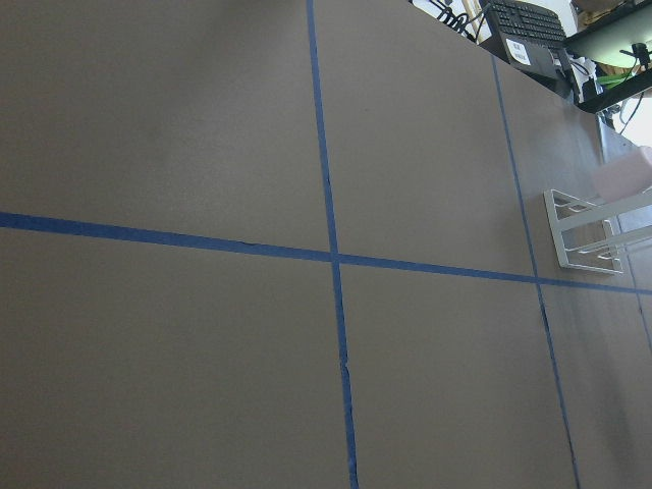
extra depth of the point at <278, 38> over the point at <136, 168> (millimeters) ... 135
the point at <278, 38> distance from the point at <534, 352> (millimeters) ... 518
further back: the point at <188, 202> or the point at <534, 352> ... point at <534, 352>
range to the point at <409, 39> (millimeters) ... 658
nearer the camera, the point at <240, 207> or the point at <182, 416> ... point at <182, 416>
